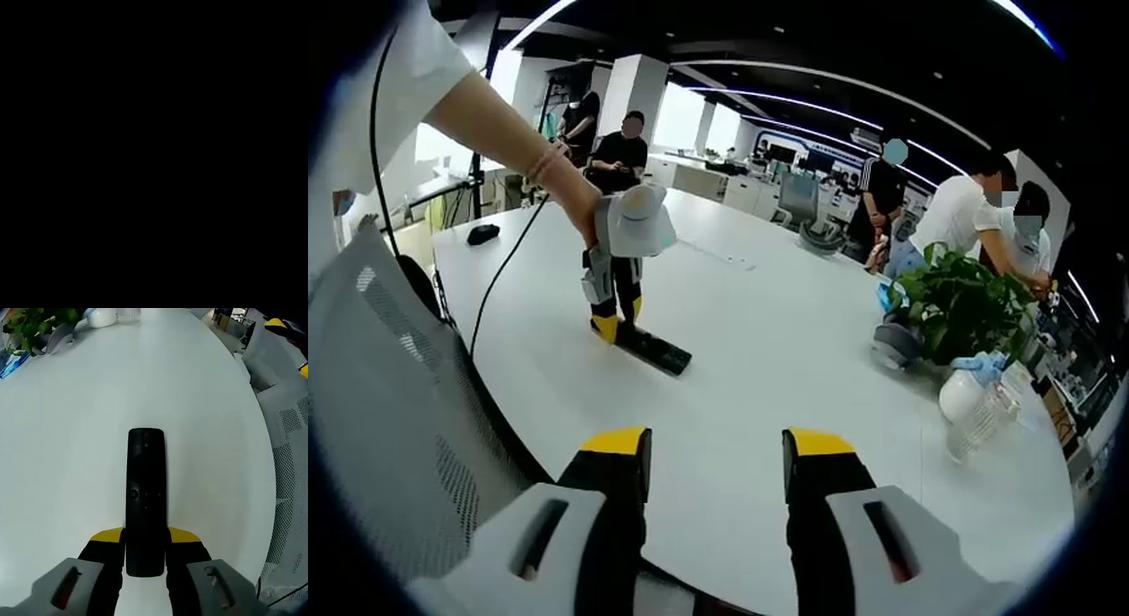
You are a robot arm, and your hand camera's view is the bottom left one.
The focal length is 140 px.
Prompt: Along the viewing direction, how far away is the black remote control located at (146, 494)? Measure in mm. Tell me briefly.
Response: In camera coordinates, the black remote control located at (146, 494) has a depth of 115mm.

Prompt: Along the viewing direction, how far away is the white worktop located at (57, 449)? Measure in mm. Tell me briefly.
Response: In camera coordinates, the white worktop located at (57, 449) has a depth of 136mm.

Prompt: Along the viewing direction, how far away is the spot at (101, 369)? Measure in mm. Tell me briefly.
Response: In camera coordinates, the spot at (101, 369) has a depth of 181mm.

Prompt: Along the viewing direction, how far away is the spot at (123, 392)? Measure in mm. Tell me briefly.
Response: In camera coordinates, the spot at (123, 392) has a depth of 166mm.

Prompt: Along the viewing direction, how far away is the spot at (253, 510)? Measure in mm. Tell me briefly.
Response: In camera coordinates, the spot at (253, 510) has a depth of 134mm.

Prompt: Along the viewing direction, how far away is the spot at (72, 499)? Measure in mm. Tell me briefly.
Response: In camera coordinates, the spot at (72, 499) has a depth of 122mm.

